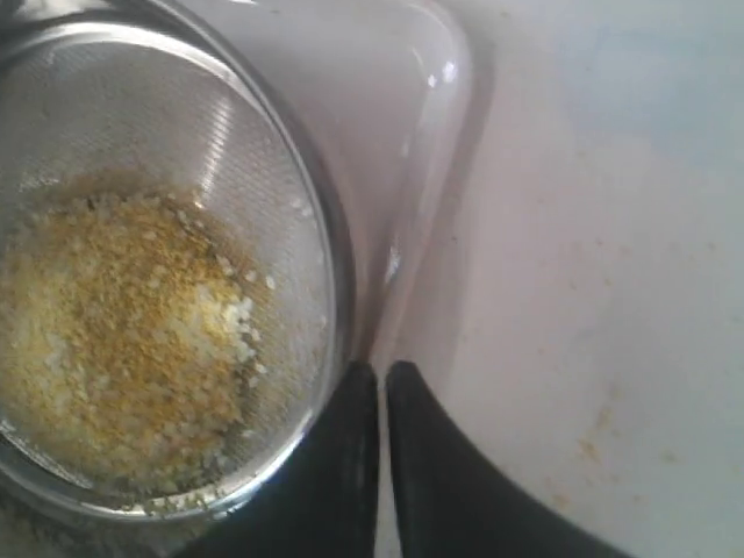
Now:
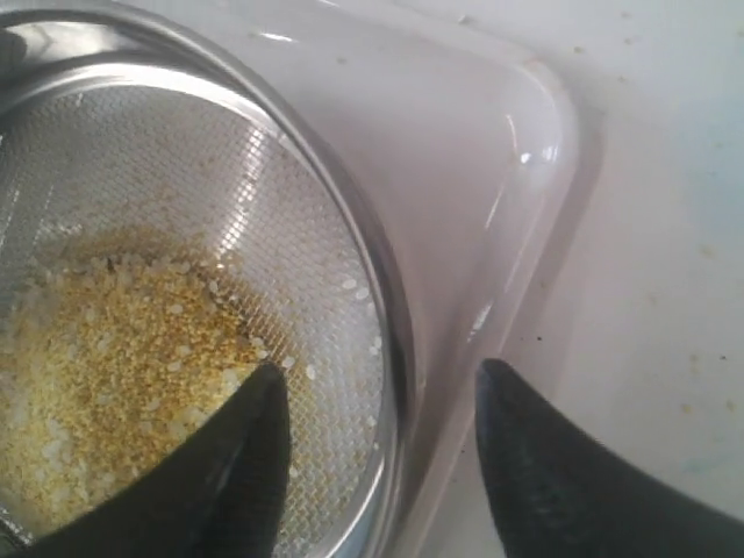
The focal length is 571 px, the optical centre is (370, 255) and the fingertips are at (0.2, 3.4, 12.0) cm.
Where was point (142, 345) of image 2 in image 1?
[124, 267]
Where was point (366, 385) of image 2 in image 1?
[317, 289]
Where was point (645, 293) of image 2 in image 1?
[536, 196]
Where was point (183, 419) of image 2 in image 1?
[164, 327]
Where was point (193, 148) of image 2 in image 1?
[156, 96]
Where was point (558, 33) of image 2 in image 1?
out of view
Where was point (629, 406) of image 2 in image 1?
[526, 290]
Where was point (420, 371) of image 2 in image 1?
[360, 278]
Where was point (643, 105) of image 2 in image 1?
[523, 34]
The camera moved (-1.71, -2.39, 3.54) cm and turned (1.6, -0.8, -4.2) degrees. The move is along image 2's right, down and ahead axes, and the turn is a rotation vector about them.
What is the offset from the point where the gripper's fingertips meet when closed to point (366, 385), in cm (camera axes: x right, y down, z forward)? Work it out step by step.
In image 1: (317, 289)
Lens distortion: small
Without the rotation = (317, 289) rotated by (-1.6, 0.8, 4.2) degrees = (322, 301)
Shift in y = 301 − 385 = -84 px
Pixels from centre = 301 − 255 = 46 px
Depth = (focal length × move down − pixels from centre × move ahead) ÷ shift = (571 × (-2.39) − 46 × 3.54) ÷ (-84) = (-1364.69 − 162.84) ÷ (-84) = -1527.53 ÷ (-84) = 18.2 cm
Right of the camera = (x − centre x) × depth ÷ focal length = (366 − 370) × 18.2 ÷ 571 = -0.1 cm
Down from the camera = (y − centre y) × depth ÷ focal length = (385 − 255) × 18.2 ÷ 571 = 4.1 cm
From the fingertips = (right, down, depth) − fingertips = (-0.1, 4.1, 18.2) − (0.2, 3.4, 12.0) = (-0.3, 0.7, 6.2) cm
Between the fingers? no
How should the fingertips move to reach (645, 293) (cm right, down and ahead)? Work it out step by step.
In image 1: (536, 196)
Lens distortion: small
Without the rotation = (536, 196) rotated by (-1.6, 0.8, 4.2) degrees = (548, 224)
Shift in x = 548 − 645 = -97 px
Pixels from centre = 548 − 370 = 178 px
Depth = (focal length × move right − pixels from centre × move ahead) ÷ shift = (571 × (-1.71) − 178 × 3.54) ÷ (-97) = (-976.41 − 630.12) ÷ (-97) = -1606.53 ÷ (-97) = 16.6 cm
Right of the camera = (x − centre x) × depth ÷ focal length = (645 − 370) × 16.6 ÷ 571 = 8.0 cm
Down from the camera = (y − centre y) × depth ÷ focal length = (293 − 255) × 16.6 ÷ 571 = 1.1 cm
From the fingertips = (right, down, depth) − fingertips = (8.0, 1.1, 16.6) − (0.2, 3.4, 12.0) = (7.8, -2.3, 4.6) cm
Between the fingers? no
